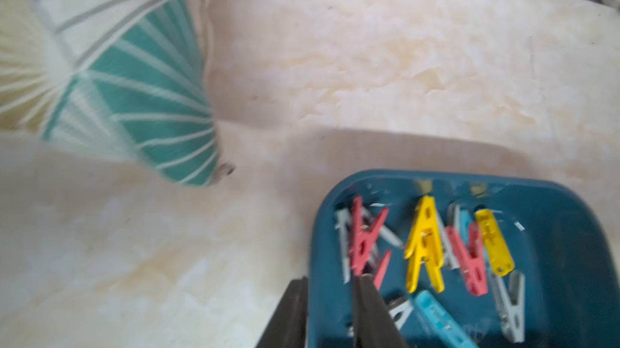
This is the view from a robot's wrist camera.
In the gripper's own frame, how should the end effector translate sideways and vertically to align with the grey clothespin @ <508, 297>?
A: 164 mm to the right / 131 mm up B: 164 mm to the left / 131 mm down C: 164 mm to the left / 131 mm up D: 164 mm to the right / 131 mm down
D
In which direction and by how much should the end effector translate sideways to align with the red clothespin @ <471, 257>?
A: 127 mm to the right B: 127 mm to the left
A
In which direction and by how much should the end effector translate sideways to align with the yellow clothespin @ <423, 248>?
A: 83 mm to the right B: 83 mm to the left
A
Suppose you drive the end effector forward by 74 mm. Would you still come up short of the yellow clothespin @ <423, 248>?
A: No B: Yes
B
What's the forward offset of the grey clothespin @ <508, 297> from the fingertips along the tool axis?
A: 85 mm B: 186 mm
A
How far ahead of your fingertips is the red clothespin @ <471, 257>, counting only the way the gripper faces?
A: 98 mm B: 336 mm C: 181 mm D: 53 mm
A
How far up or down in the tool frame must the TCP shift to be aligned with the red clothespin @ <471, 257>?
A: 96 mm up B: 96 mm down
B
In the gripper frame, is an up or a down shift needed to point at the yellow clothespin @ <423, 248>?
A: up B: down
B
